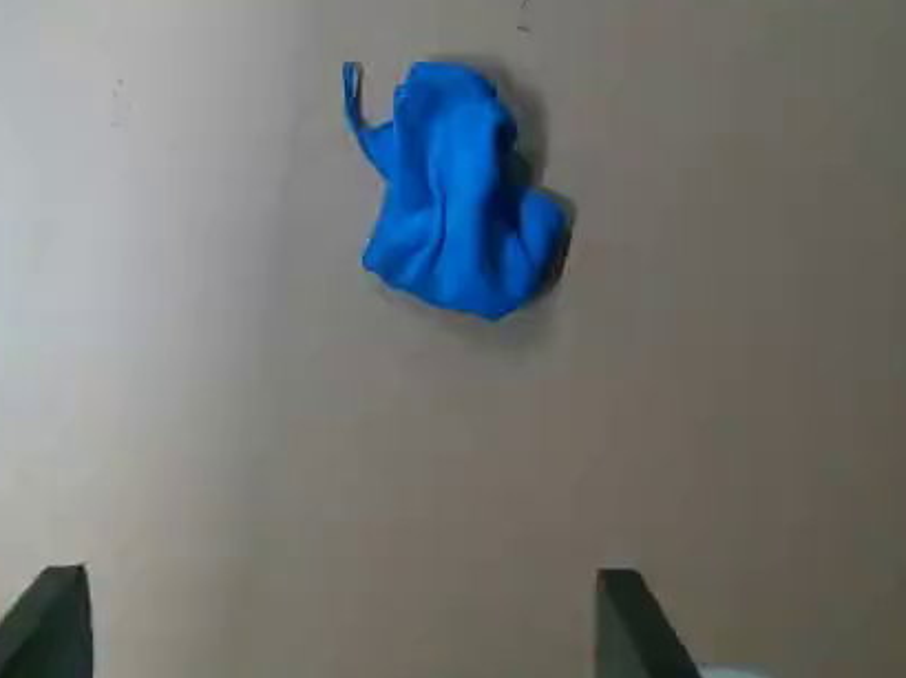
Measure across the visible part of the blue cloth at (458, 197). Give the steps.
Physical size ≈ 15.3 cm
Endpoints: (443, 62), (472, 312)
Size in the image = √((472 - 443)² + (312 - 62)²) = 252 px
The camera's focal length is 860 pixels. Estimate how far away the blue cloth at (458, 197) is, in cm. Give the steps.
Distance from the camera = focal length · physical size / size in the image = 860 · 15.3 / 252 = 52.2 cm
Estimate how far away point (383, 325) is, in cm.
57.0
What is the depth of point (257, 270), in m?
0.57
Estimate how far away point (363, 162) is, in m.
0.55
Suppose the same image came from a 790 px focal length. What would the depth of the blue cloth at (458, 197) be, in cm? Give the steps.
Distance from the camera = focal length · physical size / size in the image = 790 · 15.3 / 252 = 48.0 cm
